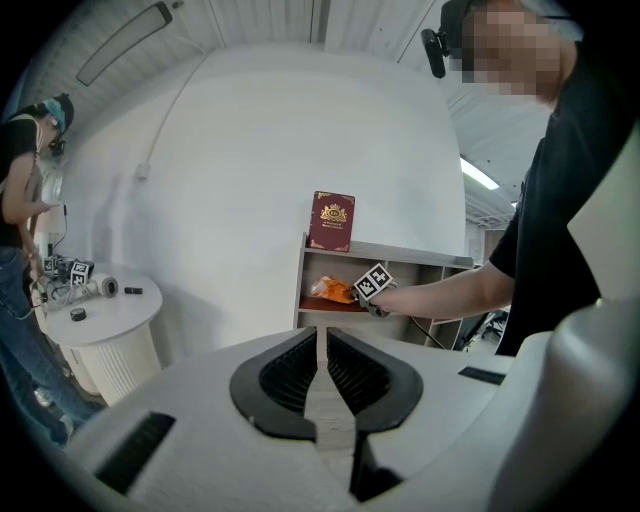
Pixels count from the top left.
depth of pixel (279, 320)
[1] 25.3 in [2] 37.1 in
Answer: 1
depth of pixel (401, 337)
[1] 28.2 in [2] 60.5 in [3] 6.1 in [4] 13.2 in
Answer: 1
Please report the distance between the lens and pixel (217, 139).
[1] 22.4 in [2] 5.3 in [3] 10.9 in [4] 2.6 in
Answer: 1
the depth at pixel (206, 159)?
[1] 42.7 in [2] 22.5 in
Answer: 2
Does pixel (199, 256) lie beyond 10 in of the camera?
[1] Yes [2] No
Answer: 1
